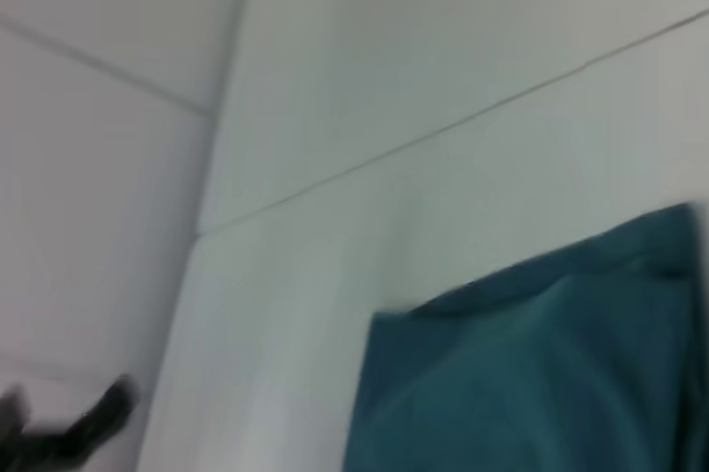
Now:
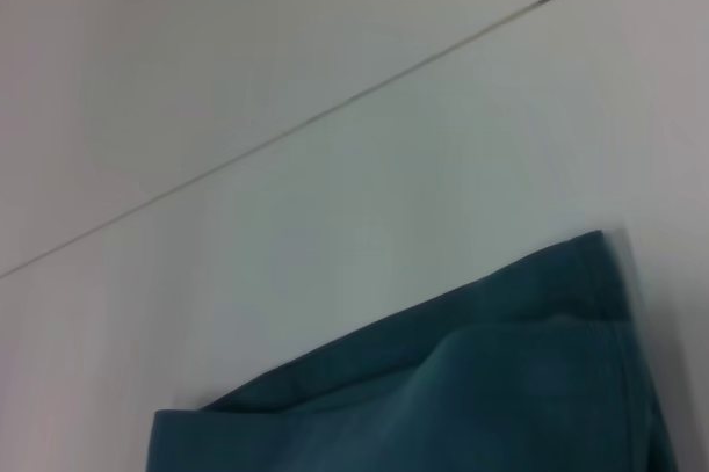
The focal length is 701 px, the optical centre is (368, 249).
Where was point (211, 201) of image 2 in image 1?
[402, 171]
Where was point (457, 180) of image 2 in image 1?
[581, 165]
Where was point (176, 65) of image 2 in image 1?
[378, 62]
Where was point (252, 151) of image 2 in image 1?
[433, 134]
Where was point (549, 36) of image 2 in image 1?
[656, 59]
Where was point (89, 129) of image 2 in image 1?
[310, 110]
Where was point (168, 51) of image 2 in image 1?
[371, 50]
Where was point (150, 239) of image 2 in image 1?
[356, 198]
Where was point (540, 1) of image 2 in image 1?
[652, 30]
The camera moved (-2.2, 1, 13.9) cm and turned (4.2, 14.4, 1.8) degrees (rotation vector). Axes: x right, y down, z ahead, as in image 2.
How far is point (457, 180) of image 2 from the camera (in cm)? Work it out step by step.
Match in image 1: (581, 165)
Lens distortion: small
Corrected for the turn = (581, 165) rotated by (-4.2, -14.4, -1.8) degrees = (396, 216)
Parallax in x = 396 - 457 = -61 px
Pixels from centre = 396 - 368 = 28 px
Depth = (focal length * move right - pixels from centre * move ahead) / parallax = (701 * (-2.2) - 28 * 13.9) / (-61) = (-1542.2 - 389.2) / (-61) = -1931.4 / (-61) = 31.7 cm
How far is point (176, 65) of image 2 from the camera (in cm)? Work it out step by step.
Match in image 1: (378, 62)
Lens distortion: small
Corrected for the turn = (378, 62) rotated by (-4.2, -14.4, -1.8) degrees = (195, 114)
Parallax in y = 114 - 65 = 49 px
Pixels from centre = 114 - 249 = -135 px
Depth = (focal length * move down - pixels from centre * move ahead) / parallax = (701 * 1 - (-135) * 13.9) / 49 = (701 - (-1876.5)) / 49 = 2577.5 / 49 = 52.6 cm
